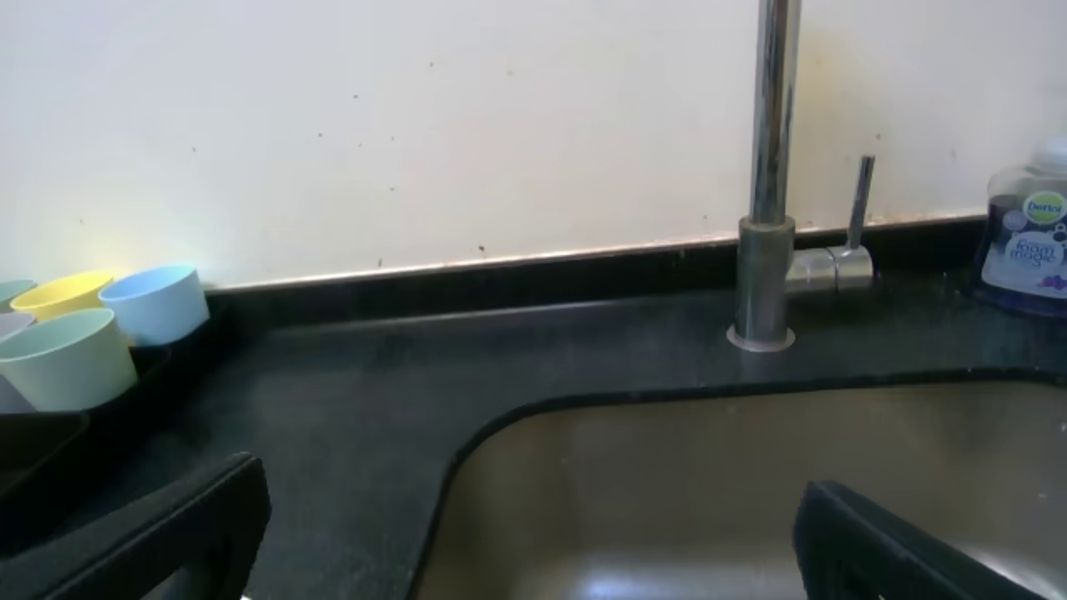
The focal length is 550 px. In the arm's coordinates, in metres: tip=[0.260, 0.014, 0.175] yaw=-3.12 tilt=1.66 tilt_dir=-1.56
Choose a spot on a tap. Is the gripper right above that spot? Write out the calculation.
Tap: pixel (764, 280)
Going straight down, the gripper lands: below the picture
Offset right in the picture ≈ 0.124 m
Offset up in the picture ≈ 0.277 m
Picture right, in the arm's axes = (cos(yaw), sin(yaw)) = (cos(-3.12), sin(-3.12)) = (-1.000, -0.022)
Picture up, in the arm's axes = (-sin(yaw), cos(yaw)) = (0.022, -1.000)
Move = offset right · picture right + offset up · picture up = 0.124 · (-1.000, -0.022) + 0.277 · (0.022, -1.000) = (-0.118, -0.280) m
New position = tip + move = (0.260, 0.014) + (-0.118, -0.280) = (0.142, -0.266) m
Distance to move = √((-0.118)² + (-0.280)²) = 0.304 m
Lined up (within 0.02 m)? 0.304 ≥ 0.02, so no
